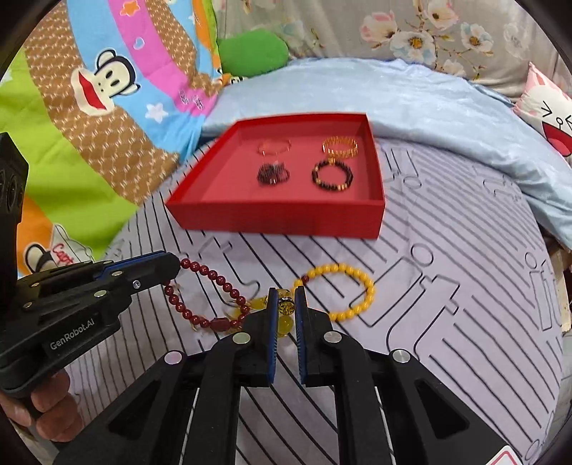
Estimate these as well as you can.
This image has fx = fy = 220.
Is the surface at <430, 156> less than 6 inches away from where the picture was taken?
no
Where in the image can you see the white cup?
no white cup in this image
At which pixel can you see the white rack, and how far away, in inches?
white rack not found
